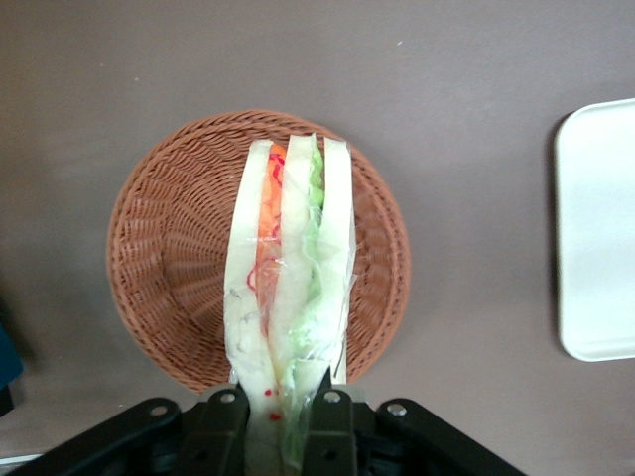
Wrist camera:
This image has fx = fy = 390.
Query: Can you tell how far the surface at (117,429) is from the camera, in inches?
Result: 3.9
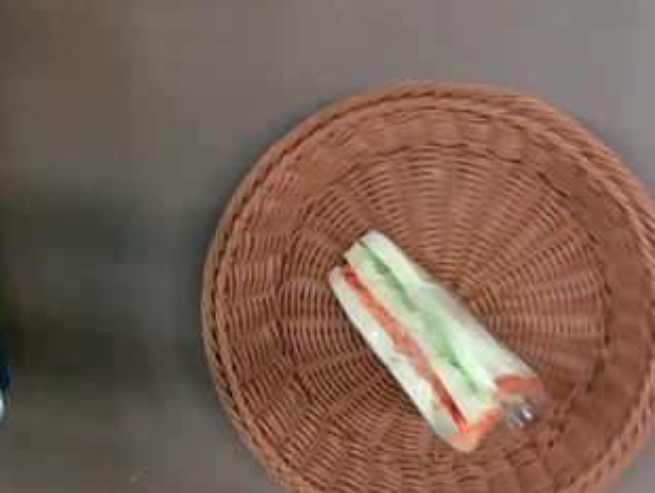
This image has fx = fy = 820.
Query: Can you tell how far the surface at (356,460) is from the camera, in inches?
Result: 21.9
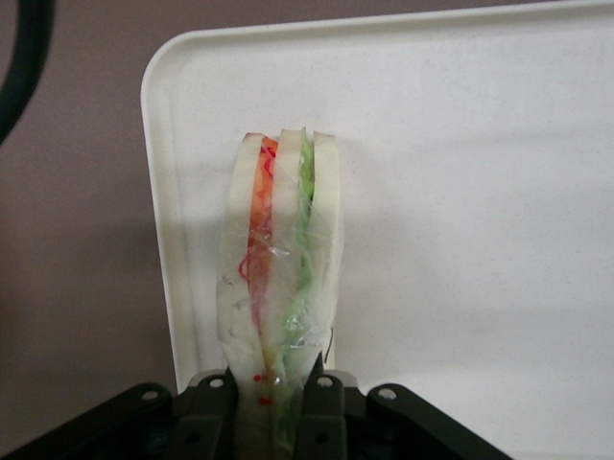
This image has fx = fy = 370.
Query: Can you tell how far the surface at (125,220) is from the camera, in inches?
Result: 8.9
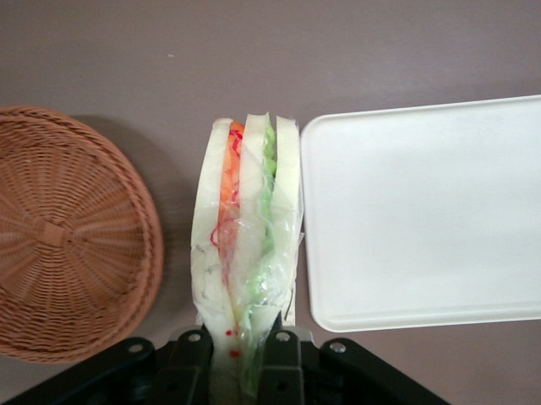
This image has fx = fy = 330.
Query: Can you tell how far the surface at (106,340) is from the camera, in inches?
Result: 14.8
